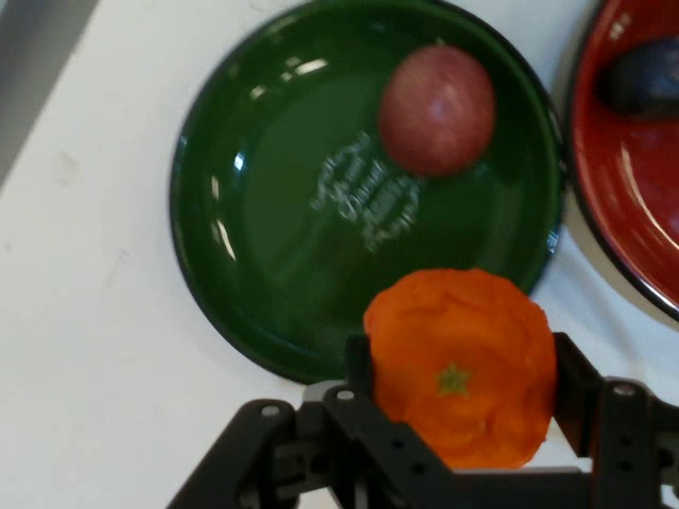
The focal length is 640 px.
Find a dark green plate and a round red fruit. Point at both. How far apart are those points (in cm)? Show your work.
Dark green plate: pixel (264, 233), depth ≈ 39.5 cm
Round red fruit: pixel (436, 110), depth ≈ 31.4 cm
Difference across the image ≈ 11.0 cm
Depth difference = 39.5 - 31.4 = 8.1 cm
Distance = √(difference across the image² + depth difference²) = √(11.0² + 8.1²) = 13.7 cm
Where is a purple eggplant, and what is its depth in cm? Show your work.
Position in the image: (642, 76)
Edge pixels: (637, 46), (637, 117)
Size in the image = 117 - 46 = 71 px
Physical size ≈ 3.4 cm
Depth = focal length × physical size / size in the image = 640 × 3.4 / 71 = 30.6 cm
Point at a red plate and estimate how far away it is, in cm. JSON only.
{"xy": [638, 213], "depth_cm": 33.6}
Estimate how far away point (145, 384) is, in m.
0.420
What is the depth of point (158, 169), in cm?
42.0
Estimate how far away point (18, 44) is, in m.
0.453
